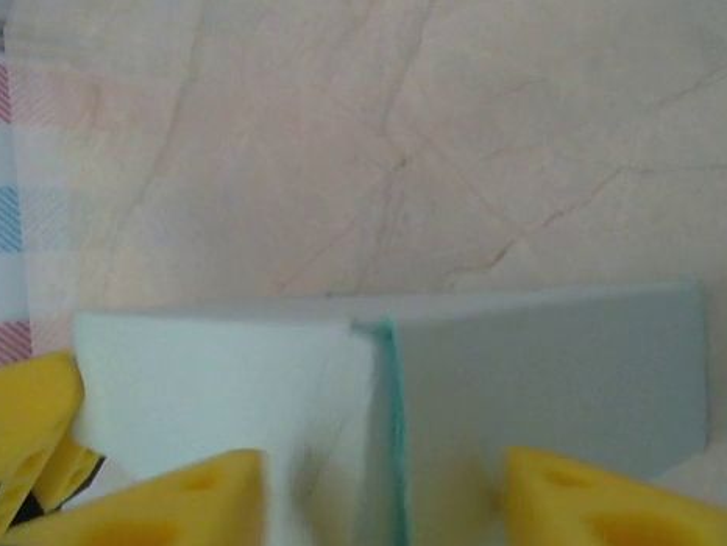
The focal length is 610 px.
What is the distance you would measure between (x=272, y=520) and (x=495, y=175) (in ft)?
0.415

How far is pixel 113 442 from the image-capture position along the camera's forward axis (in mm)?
171

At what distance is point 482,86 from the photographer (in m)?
0.193

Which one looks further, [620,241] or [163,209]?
[163,209]

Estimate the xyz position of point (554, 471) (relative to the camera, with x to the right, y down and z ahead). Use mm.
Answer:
(26, 27, 83)

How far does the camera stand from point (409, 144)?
0.219 metres

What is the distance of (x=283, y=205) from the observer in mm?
285

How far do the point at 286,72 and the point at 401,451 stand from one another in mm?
229

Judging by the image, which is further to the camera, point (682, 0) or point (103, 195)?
point (103, 195)

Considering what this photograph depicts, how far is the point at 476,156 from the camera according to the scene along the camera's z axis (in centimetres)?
19.6

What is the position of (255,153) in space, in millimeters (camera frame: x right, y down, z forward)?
(-53, -59, 301)

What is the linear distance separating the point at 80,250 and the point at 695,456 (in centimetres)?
51.3

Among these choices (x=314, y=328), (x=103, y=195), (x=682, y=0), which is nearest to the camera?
(x=314, y=328)

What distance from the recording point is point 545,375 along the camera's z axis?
10.3cm

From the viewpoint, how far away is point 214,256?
341mm

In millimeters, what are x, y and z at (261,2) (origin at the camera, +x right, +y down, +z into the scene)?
(-49, -131, 290)

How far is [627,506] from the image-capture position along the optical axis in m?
0.072

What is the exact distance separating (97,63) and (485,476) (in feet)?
1.624

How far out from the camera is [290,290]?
0.283 metres

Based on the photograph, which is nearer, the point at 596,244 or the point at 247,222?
the point at 596,244

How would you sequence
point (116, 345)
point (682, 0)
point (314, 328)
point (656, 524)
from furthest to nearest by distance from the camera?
point (116, 345) → point (682, 0) → point (314, 328) → point (656, 524)

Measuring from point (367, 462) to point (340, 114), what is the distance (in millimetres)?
188

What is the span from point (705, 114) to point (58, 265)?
1.934ft
